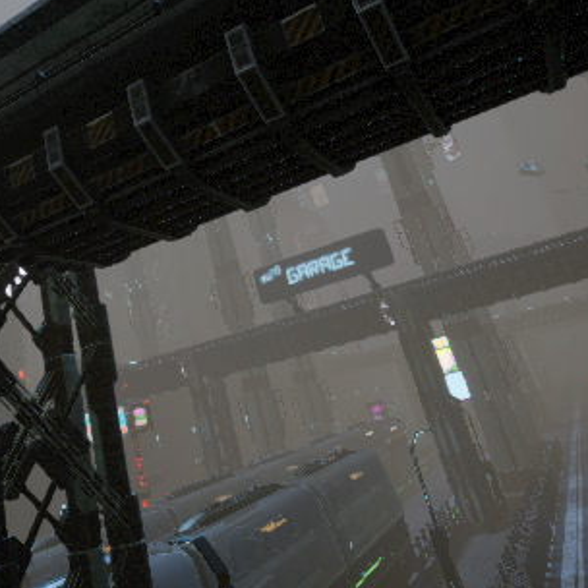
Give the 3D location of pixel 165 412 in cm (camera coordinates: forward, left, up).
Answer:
(5890, 1213, -1062)

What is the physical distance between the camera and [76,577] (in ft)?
33.0

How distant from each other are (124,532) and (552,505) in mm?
31013

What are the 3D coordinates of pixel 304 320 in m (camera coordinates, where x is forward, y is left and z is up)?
(37.76, -0.37, -1.27)

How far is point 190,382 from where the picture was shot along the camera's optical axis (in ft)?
134

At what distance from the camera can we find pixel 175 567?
16.2 metres

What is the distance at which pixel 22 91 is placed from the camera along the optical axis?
7224mm

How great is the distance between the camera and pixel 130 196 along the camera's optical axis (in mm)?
7525

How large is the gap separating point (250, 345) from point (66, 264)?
30.0 metres

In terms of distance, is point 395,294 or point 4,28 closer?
point 4,28

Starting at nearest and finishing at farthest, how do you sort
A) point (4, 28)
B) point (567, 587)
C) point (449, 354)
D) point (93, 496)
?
1. point (4, 28)
2. point (93, 496)
3. point (567, 587)
4. point (449, 354)

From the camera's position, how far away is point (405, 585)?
90.2 feet

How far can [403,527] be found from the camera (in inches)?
1203

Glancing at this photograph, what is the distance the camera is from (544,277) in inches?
1329

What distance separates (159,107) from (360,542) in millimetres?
23449

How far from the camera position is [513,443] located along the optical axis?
142ft

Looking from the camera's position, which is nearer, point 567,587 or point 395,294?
point 567,587

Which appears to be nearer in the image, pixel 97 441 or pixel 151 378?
pixel 97 441

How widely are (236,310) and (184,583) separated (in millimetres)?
35120

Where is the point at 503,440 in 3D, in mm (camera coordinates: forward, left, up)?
(44016, -12339, -8387)

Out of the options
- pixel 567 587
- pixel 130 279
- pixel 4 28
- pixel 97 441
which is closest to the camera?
pixel 4 28

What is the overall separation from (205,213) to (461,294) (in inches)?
1100

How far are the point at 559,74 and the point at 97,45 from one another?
17.1ft
